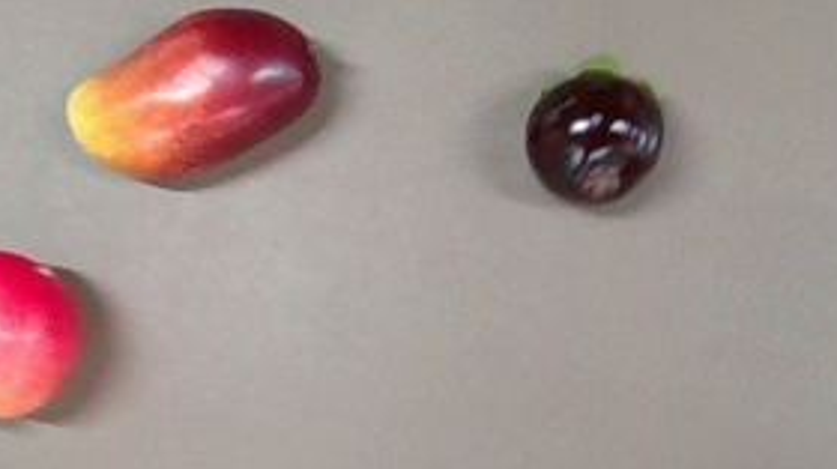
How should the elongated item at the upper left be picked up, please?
Please grip it gently across its narrower width, as its smooth, rounded surface could slip or bruise if squeezed hard.
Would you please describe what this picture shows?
The picture shows three fruit-like items on a plain grey surface: an elongated red and yellow one, a round dark glossy one with green at its top, and a pinkish-red one cut off by the left edge.
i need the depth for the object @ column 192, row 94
52.7 centimeters
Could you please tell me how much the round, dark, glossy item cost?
I'm sorry, but I can't tell its price from a photo.
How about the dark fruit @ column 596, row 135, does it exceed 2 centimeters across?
yes
